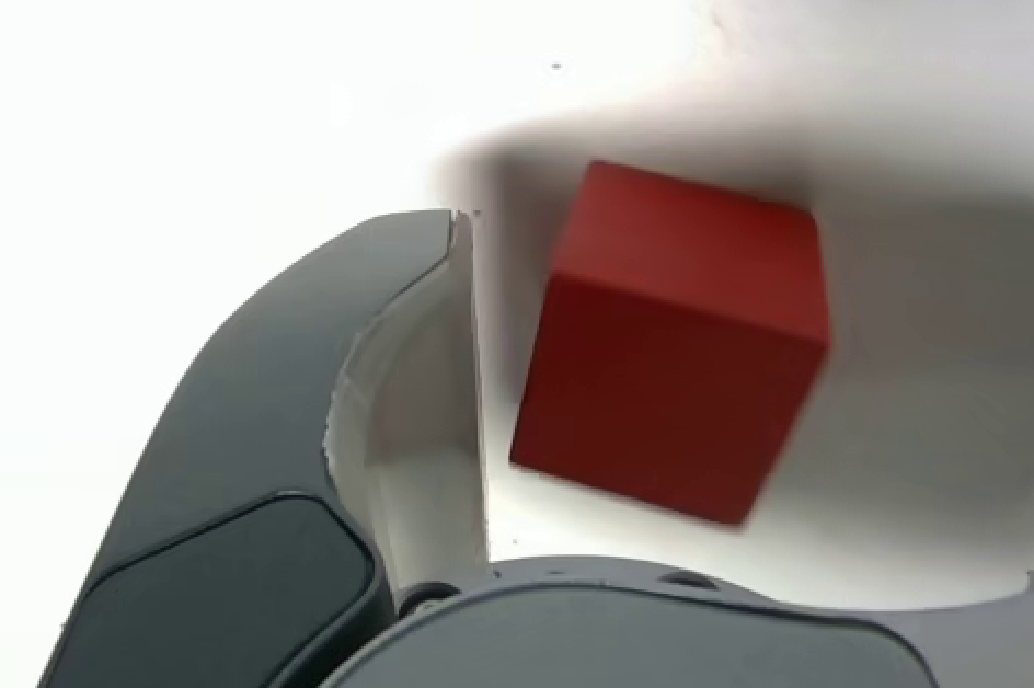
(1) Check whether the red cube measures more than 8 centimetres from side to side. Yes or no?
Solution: no
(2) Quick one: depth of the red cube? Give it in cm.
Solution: 12.0 centimetres
